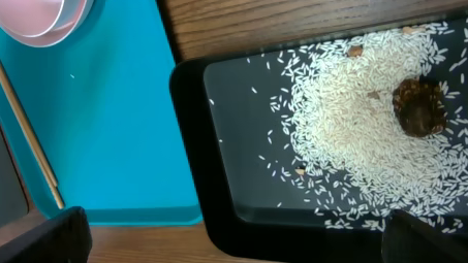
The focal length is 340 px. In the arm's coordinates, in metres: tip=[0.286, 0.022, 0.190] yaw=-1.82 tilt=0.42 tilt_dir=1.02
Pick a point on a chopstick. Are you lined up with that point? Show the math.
Chopstick: at (18, 110)
Where the gripper would land: (332, 80)
Gap right in the picture ≈ -0.395 m
Gap up in the picture ≈ -0.080 m
Picture right, in the arm's axes = (cos(yaw), sin(yaw)) = (cos(-1.82), sin(-1.82)) = (-0.247, -0.969)
Picture up, in the arm's axes = (-sin(yaw), cos(yaw)) = (0.969, -0.247)
Move = gap right × picture right + gap up × picture up = -0.395 × (-0.247, -0.969) + (-0.080) × (0.969, -0.247) = (0.020, 0.403) m
New position = tip + move = (0.286, 0.022) + (0.020, 0.403) = (0.306, 0.425) m
Length of the move = √(0.020² + 0.403²) = 0.403 m
Lined up (within 0.02 m)? 0.403 ≥ 0.02, so no
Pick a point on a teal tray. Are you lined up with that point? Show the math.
Teal tray: at (100, 114)
Where the gripper would land: (332, 80)
Gap right in the picture ≈ -0.253 m
Gap up in the picture ≈ -0.067 m
Picture right, in the arm's axes = (cos(yaw), sin(yaw)) = (cos(-1.82), sin(-1.82)) = (-0.247, -0.969)
Picture up, in the arm's axes = (-sin(yaw), cos(yaw)) = (0.969, -0.247)
Move = gap right × picture right + gap up × picture up = -0.253 × (-0.247, -0.969) + (-0.067) × (0.969, -0.247) = (-0.002, 0.262) m
New position = tip + move = (0.286, 0.022) + (-0.002, 0.262) = (0.284, 0.284) m
Length of the move = √((-0.002)² + 0.262²) = 0.262 m
Lined up (within 0.02 m)? 0.262 ≥ 0.02, so no
